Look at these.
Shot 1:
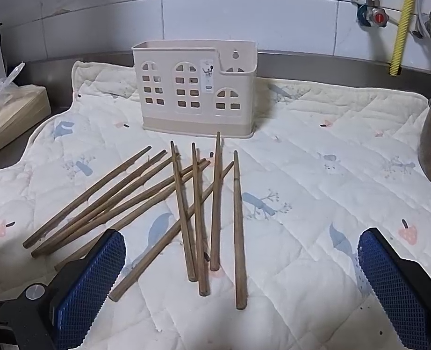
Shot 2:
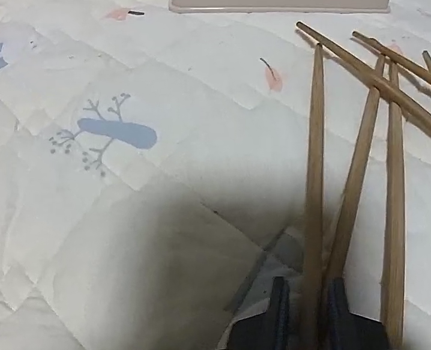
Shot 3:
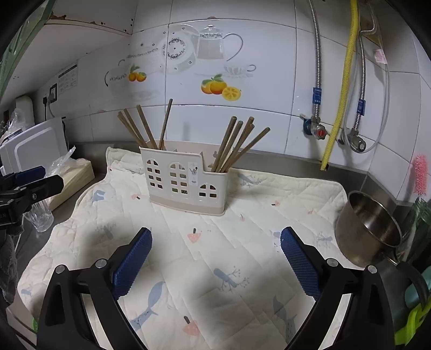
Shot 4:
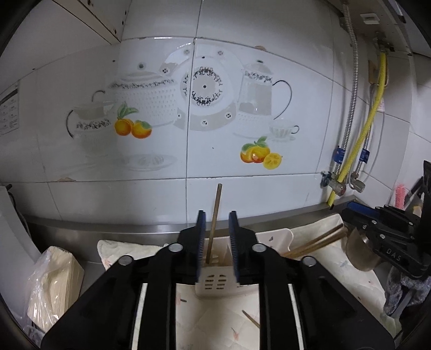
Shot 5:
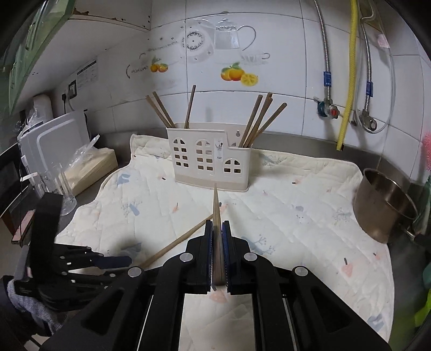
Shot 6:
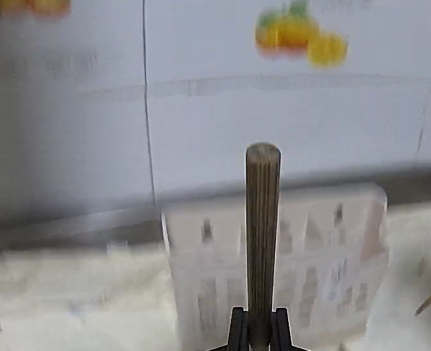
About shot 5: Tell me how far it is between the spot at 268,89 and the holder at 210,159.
That's roughly 24.8 centimeters.
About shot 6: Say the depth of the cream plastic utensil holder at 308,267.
The depth is 28.9 centimeters.
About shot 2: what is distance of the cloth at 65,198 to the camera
I'd say 16.1 centimeters.
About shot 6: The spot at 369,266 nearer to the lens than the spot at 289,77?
Yes.
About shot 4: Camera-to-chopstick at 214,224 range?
About 26.8 centimeters.
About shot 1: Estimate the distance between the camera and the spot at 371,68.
The spot at 371,68 sits about 44.6 centimeters away.
